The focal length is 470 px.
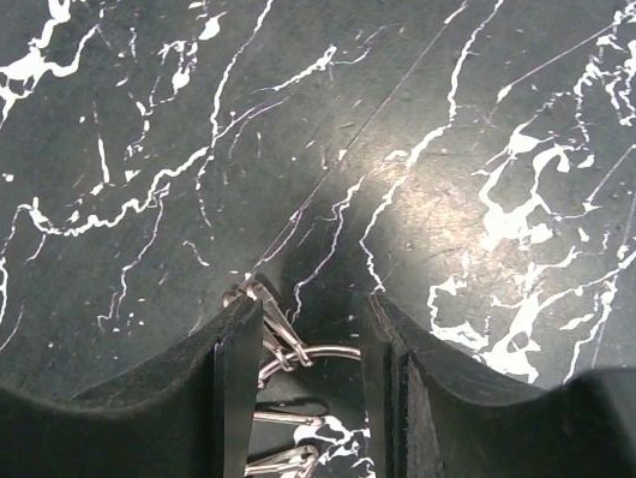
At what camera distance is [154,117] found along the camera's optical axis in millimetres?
184

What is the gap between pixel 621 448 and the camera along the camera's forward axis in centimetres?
3.5

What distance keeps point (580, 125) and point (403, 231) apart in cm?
7.4

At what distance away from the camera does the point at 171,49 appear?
0.598 feet

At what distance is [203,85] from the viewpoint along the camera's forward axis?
18.2cm

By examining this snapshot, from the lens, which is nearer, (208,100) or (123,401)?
(123,401)

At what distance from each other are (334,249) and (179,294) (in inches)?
2.53

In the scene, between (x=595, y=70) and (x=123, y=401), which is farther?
(x=595, y=70)

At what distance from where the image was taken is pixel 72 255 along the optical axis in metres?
0.191

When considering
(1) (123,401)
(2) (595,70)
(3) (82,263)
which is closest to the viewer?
(1) (123,401)

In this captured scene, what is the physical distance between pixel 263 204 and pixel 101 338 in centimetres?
8.6

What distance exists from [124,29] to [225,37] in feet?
0.133

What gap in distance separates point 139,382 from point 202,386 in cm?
1.0

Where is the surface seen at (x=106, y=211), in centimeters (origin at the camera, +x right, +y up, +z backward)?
(-8.5, 1.1, -18.8)

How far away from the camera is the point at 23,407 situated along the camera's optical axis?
0.039m

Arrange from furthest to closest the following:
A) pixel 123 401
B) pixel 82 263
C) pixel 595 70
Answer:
1. pixel 82 263
2. pixel 595 70
3. pixel 123 401

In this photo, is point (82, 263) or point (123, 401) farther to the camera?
point (82, 263)

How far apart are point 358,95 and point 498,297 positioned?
0.092 metres

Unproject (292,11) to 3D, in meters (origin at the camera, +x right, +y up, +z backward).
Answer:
(-0.010, 0.085, -0.177)

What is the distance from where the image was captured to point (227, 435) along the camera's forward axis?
101 mm

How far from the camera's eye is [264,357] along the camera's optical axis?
185 mm

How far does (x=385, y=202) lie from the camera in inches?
7.01

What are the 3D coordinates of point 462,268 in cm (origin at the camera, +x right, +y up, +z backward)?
(5.4, -1.1, -17.7)
